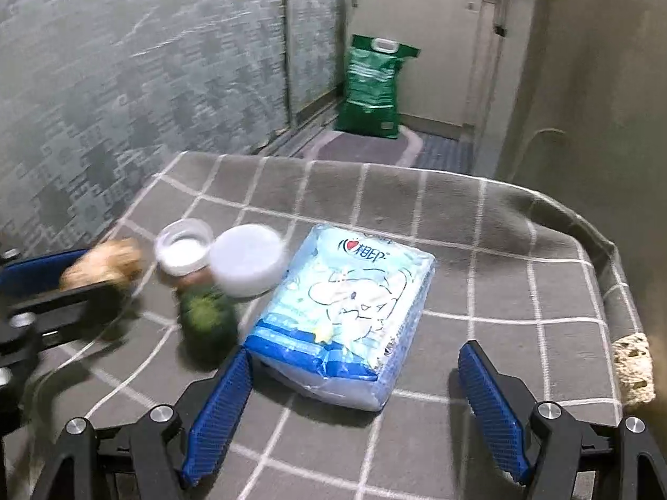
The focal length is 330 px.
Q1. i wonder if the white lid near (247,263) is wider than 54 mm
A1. No.

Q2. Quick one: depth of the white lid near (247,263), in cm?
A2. The white lid near (247,263) sits about 14.6 cm away.

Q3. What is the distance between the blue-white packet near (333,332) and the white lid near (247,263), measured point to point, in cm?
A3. I'd say 6.0 cm.

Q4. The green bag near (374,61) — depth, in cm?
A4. Close to 112.2 cm.

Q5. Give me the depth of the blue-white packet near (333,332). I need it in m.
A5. 0.110 m or so.

